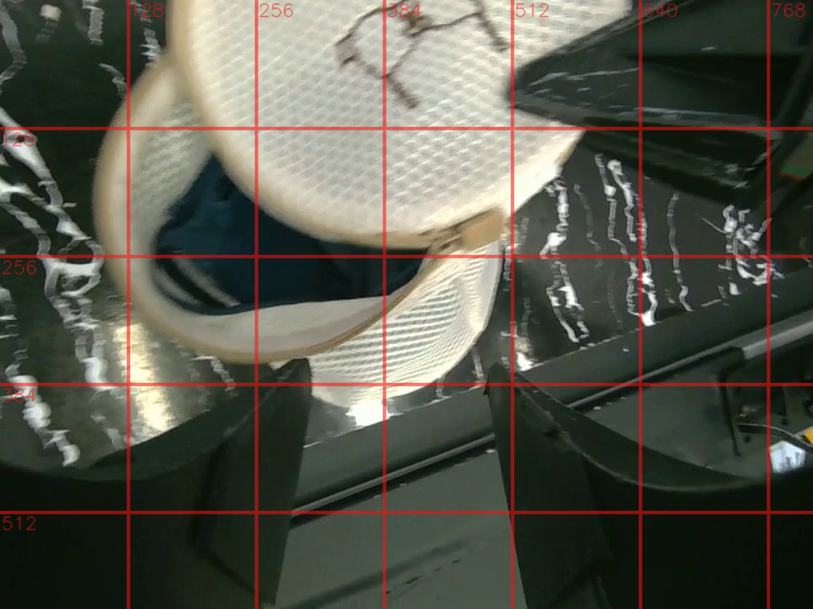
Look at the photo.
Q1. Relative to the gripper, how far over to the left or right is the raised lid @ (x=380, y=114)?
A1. Left: 0.8 centimetres

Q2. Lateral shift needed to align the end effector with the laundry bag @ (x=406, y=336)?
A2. Right: 0.1 centimetres

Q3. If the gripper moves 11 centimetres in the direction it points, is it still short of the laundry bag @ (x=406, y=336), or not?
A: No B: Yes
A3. A

